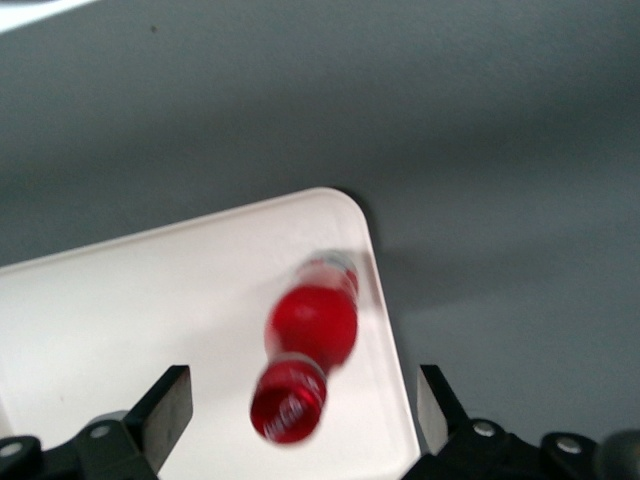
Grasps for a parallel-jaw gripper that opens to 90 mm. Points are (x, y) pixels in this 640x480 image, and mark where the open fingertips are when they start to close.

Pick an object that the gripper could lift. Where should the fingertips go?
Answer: [[241, 362], [349, 386]]

